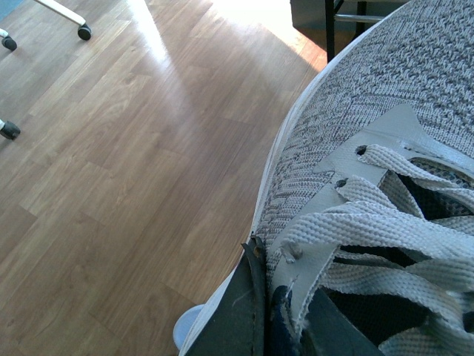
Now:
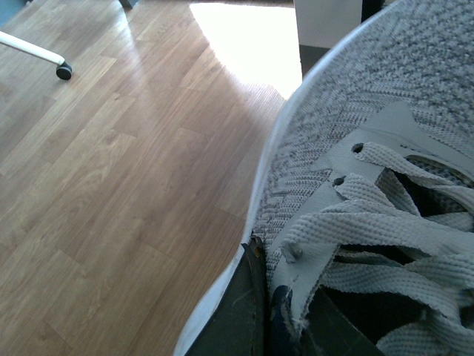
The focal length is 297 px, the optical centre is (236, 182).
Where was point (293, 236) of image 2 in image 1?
moved
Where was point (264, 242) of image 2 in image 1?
on the gripper
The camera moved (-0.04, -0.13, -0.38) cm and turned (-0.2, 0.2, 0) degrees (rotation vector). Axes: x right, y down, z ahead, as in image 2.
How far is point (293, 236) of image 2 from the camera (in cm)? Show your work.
Same point in image 1: it moved, so can't triangulate
Depth ≈ 8.4 cm
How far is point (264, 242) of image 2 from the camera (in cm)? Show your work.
Same point in image 1: it moves with the camera, so can't triangulate
Depth ≈ 8.4 cm
